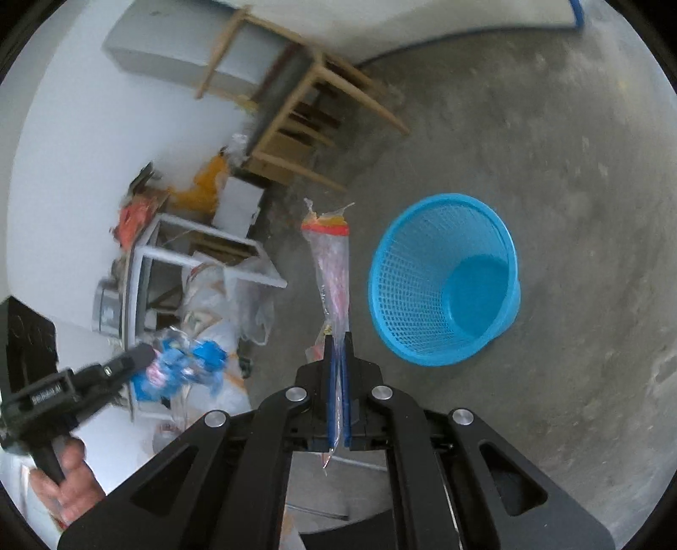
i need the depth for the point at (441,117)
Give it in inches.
25.2 in

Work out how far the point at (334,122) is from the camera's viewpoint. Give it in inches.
45.1 in

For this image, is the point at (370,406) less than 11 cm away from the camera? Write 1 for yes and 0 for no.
1

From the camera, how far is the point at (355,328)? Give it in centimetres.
77.5 cm

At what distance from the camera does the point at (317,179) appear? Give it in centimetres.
91.2 cm

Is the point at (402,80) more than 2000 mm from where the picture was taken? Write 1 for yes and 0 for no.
0

